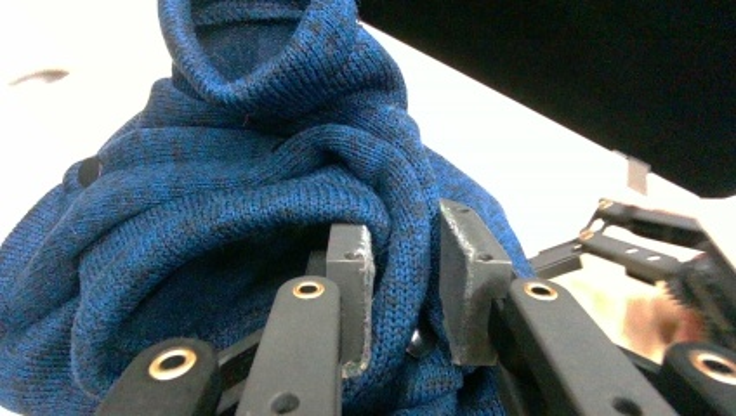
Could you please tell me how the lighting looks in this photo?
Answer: The lighting is very bright, with the pale surface washed out to nearly white in places.
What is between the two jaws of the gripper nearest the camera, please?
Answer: A fold of knitted fabric
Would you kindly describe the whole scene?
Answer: A gripper with dark linkages and grey jaws is closed around part of a bunched-up blue knitted fabric on a bright white surface. Another dark jointed mechanism is visible at the right, blurry in places. A black area fills the upper right corner.
How far does the camera sit from point <670, 276>? Report lengths in mm. Answer in a sentence.
Answer: I'd say 192 mm.
Distance from camera: which is greater, point <295, 236> or point <348, 328>? Answer in a sentence.
Answer: Point <295, 236>, it's more distant.
